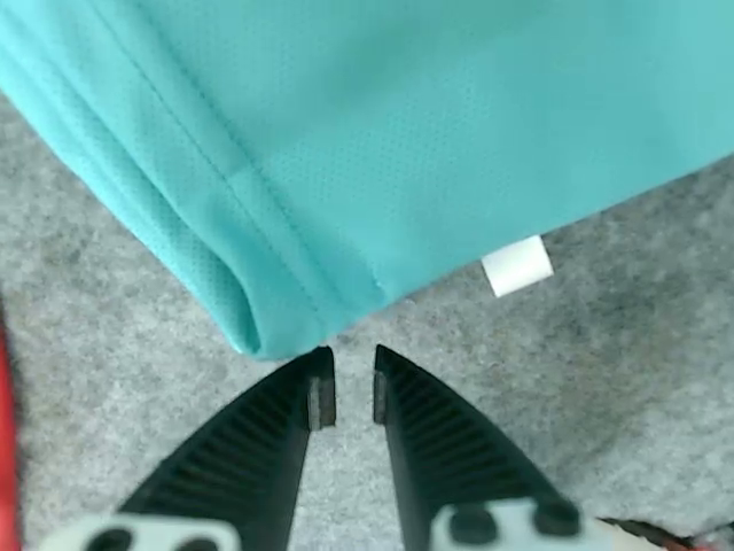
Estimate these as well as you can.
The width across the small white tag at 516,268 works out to 1.5 cm.
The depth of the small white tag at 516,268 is 12.6 cm.
